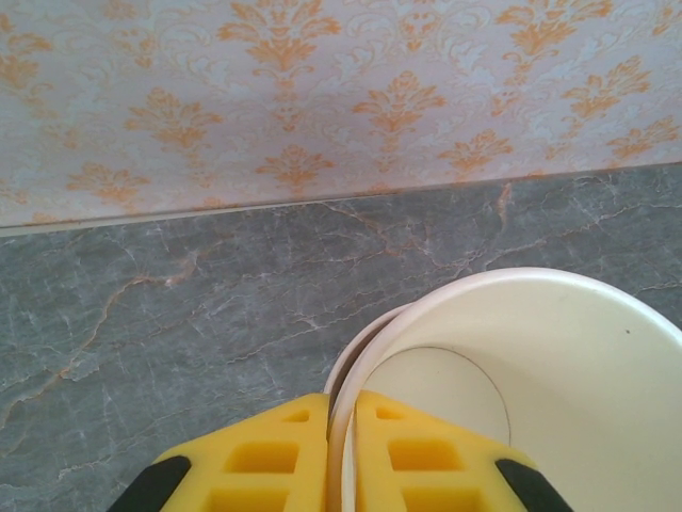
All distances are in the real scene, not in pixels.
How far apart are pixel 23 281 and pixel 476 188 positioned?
0.38 m

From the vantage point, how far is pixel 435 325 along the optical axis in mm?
112

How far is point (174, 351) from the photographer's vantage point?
308 mm

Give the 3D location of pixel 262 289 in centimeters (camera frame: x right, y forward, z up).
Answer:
(-5.7, 32.6, -2.5)

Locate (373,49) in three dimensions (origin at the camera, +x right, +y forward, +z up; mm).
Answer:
(20, 226, 112)

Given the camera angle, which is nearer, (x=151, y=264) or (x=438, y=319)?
(x=438, y=319)

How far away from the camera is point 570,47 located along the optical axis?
240mm

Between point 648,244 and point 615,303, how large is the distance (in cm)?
32.4

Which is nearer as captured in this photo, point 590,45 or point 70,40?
point 70,40

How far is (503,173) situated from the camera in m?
0.36

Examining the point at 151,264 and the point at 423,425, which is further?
the point at 151,264

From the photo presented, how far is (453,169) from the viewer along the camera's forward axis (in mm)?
350

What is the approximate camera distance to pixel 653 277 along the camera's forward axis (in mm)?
338

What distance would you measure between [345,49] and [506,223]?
0.674ft

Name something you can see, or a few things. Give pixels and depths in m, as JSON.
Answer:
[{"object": "top cream cup", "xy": [554, 352], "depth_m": 0.113}]

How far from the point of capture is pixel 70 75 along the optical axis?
8.59 inches

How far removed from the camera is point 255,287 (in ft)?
1.07

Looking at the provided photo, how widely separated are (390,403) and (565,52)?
25.1cm
